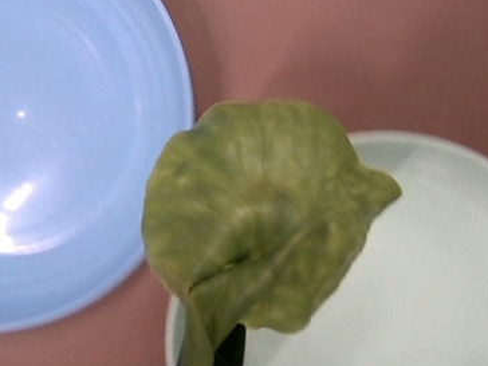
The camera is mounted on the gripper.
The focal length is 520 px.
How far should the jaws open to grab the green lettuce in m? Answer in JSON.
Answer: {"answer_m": 0.07}
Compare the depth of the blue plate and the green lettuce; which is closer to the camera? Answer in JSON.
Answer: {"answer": "green lettuce"}
